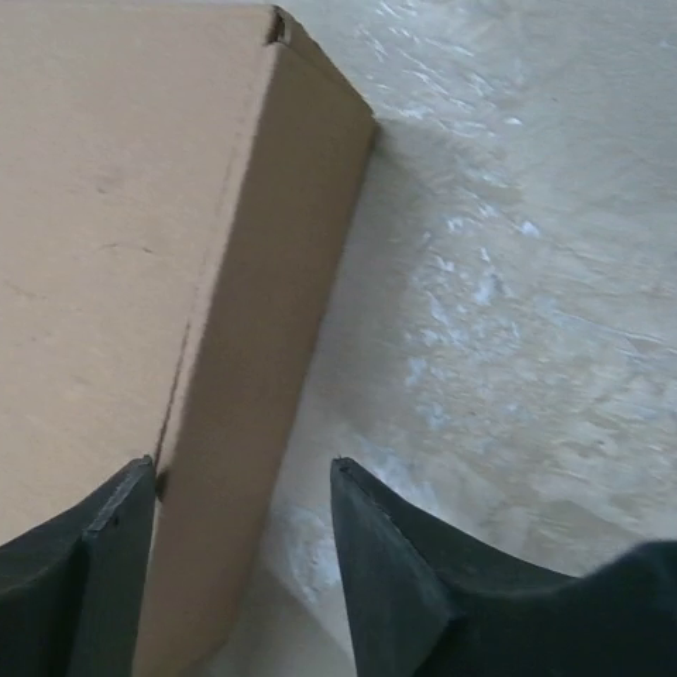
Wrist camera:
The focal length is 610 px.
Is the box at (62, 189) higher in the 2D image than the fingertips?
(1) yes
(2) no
(1) yes
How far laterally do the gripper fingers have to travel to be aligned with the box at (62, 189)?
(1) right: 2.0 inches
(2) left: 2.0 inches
(2) left: 2.0 inches
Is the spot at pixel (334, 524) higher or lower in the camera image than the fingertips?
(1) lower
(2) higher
(1) lower
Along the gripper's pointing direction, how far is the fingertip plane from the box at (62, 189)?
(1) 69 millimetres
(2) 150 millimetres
(1) 69 millimetres
